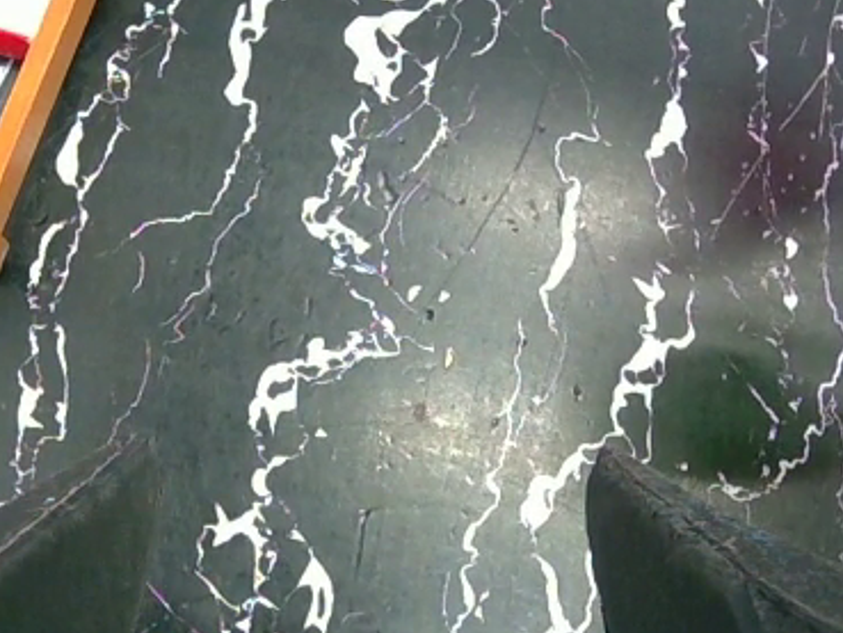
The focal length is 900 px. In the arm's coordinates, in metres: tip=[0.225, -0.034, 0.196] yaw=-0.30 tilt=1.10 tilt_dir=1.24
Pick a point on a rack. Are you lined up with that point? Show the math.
Rack: at (35, 115)
Where the gripper would land, going straight down: (342, 518)
Gap right in the picture: about -0.117 m
Gap up in the picture: about 0.144 m
Picture right, in the arm's axes = (cos(yaw), sin(yaw)) = (cos(-0.30), sin(-0.30)) = (0.955, -0.296)
Picture up, in the arm's axes = (-sin(yaw), cos(yaw)) = (0.296, 0.955)
Move = gap right * picture right + gap up * picture up = -0.117 * (0.955, -0.296) + 0.144 * (0.296, 0.955) = (-0.069, 0.172) m
New position = tip + move = (0.225, -0.034) + (-0.069, 0.172) = (0.156, 0.138) m
Distance to move = sqrt((-0.069)^2 + 0.172^2) = 0.185 m
Lined up (within 0.02 m)? 0.185 >= 0.02, so no
